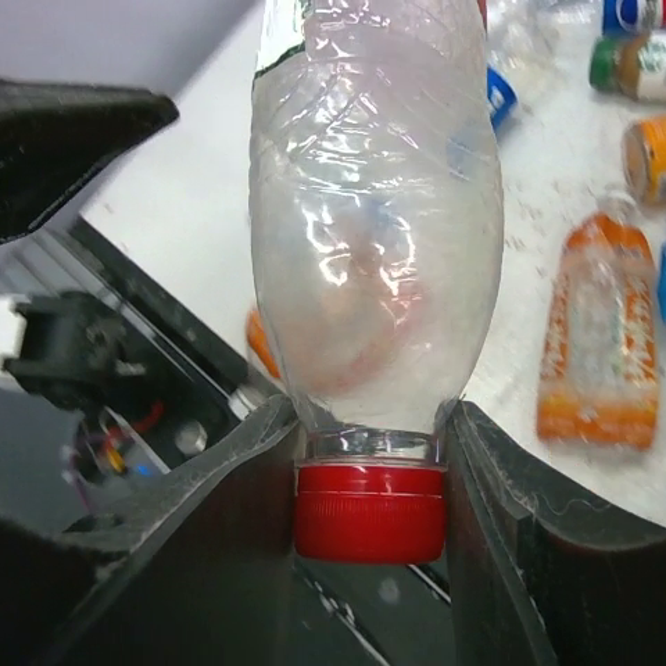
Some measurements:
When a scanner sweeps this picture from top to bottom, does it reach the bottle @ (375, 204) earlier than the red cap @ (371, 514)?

Yes

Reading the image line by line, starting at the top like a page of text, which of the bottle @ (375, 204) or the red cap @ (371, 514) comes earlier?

The bottle

